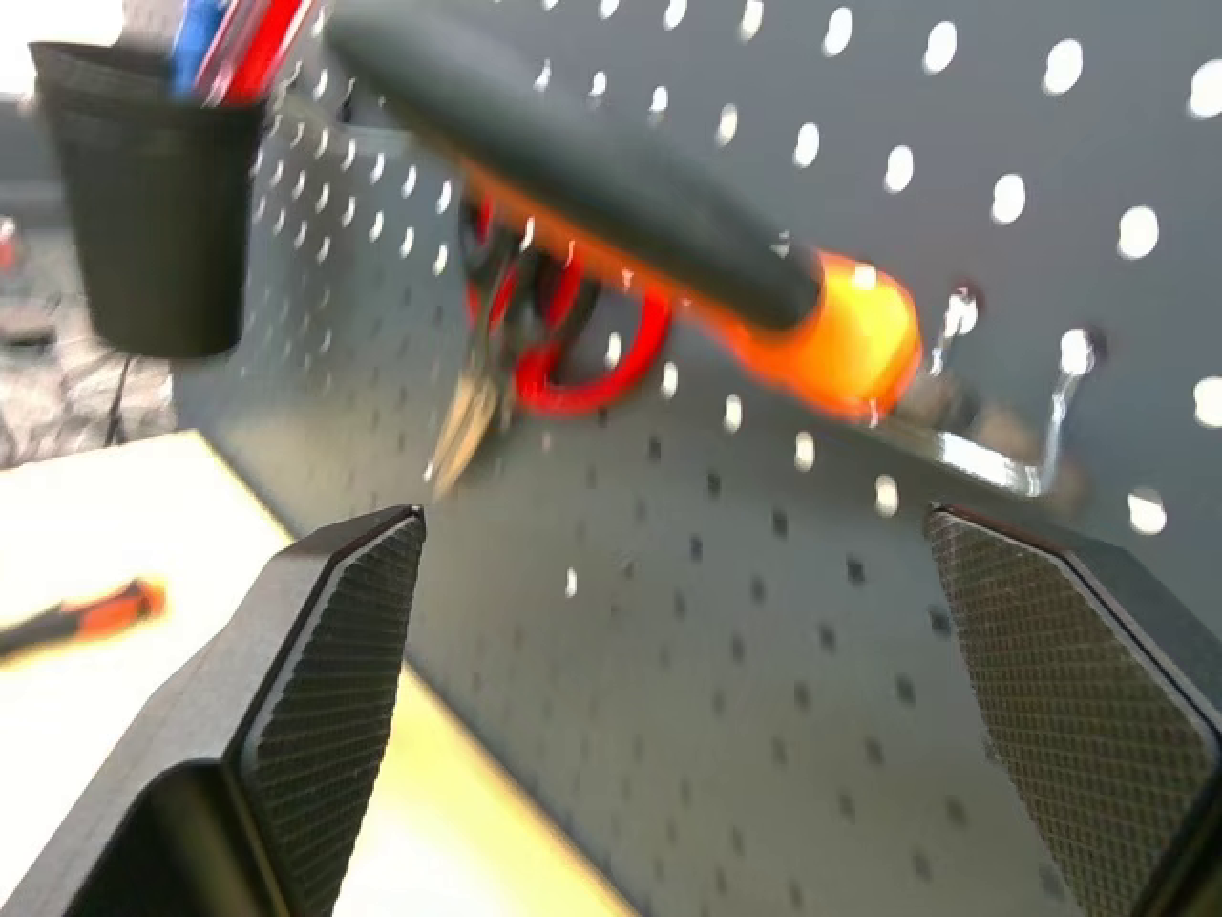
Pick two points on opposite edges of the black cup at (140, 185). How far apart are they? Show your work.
True size ≈ 11.9 cm
Edge pixels: (129, 352), (149, 51)
Size in pixels = √((149 - 129)² + (352 - 51)²) = 302 px
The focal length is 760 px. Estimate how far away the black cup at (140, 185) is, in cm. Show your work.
Depth = focal length · true size / size in pixels = 760 · 11.9 / 302 = 29.9 cm
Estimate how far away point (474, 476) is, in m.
0.304
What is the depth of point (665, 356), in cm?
21.8
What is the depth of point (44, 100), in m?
0.259
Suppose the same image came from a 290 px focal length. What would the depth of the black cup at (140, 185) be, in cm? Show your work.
Depth = focal length · true size / size in pixels = 290 · 11.9 / 302 = 11.4 cm
